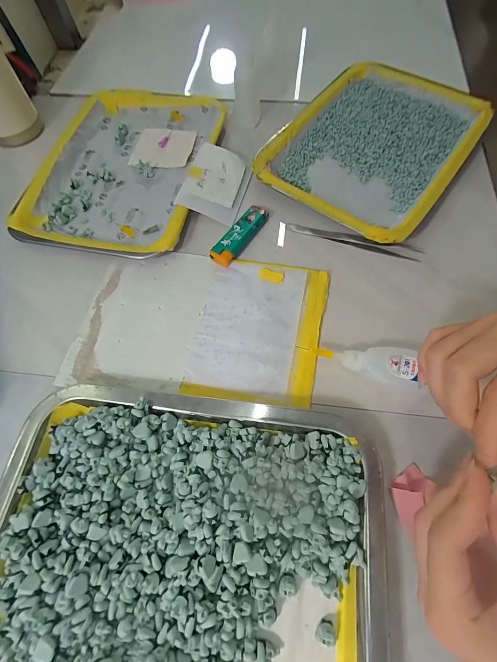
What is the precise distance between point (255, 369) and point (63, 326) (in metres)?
0.185

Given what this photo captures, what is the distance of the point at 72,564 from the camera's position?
0.202m

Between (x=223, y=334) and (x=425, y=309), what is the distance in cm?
18.5

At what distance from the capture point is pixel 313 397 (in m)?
0.256

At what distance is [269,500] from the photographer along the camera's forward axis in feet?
0.665

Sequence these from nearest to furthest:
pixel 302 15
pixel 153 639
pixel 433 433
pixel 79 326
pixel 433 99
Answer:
pixel 153 639, pixel 433 433, pixel 79 326, pixel 433 99, pixel 302 15

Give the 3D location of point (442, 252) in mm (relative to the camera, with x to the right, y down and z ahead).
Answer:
(194, -78, 313)

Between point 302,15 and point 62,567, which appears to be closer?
point 62,567

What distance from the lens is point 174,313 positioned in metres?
0.296

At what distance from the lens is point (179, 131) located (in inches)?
16.20

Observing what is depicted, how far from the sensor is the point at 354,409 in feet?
0.825

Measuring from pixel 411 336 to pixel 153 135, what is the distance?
39.0 centimetres

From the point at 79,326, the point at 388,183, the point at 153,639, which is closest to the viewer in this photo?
the point at 153,639

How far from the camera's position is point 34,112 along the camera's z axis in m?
0.420

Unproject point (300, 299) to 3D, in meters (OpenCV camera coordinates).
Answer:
(0.048, -0.028, 0.290)

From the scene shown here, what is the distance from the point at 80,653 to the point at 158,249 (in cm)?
29.3

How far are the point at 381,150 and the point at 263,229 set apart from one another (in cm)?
17.8

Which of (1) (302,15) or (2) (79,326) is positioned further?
(1) (302,15)

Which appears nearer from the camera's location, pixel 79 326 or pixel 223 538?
pixel 223 538

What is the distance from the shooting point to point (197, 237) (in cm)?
33.4

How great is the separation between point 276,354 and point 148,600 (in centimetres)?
18.5

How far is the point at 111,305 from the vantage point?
0.304 m

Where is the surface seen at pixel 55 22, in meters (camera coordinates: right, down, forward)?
(-0.309, -0.494, 0.521)
